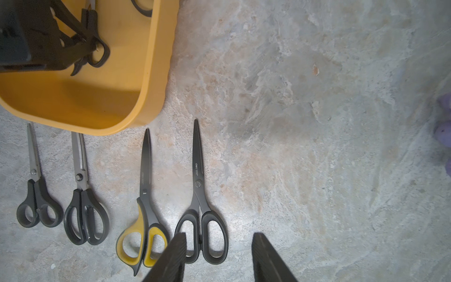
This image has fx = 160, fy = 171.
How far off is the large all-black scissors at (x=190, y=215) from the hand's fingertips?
12.1 centimetres
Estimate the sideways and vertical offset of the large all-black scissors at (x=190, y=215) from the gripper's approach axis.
3.8 centimetres to the left, 7.6 centimetres down
